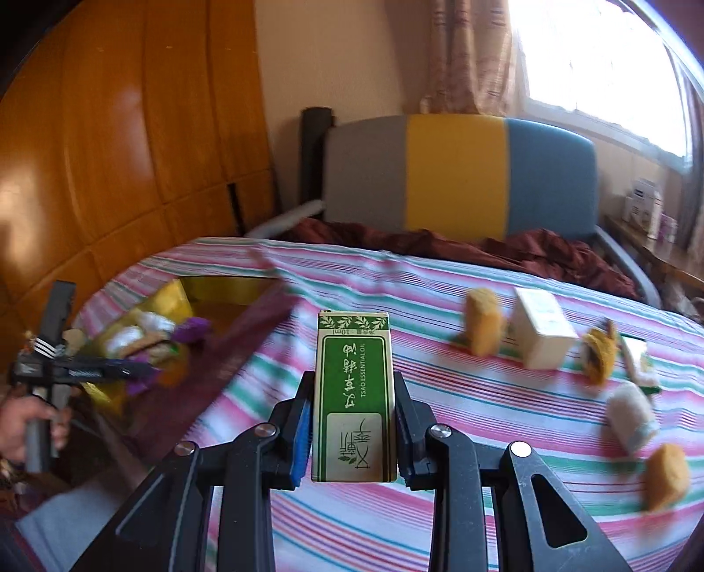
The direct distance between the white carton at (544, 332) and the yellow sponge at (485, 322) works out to 6.8 cm.
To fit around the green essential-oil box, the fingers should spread 2.9 cm.
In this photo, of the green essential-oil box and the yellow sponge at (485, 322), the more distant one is the yellow sponge.
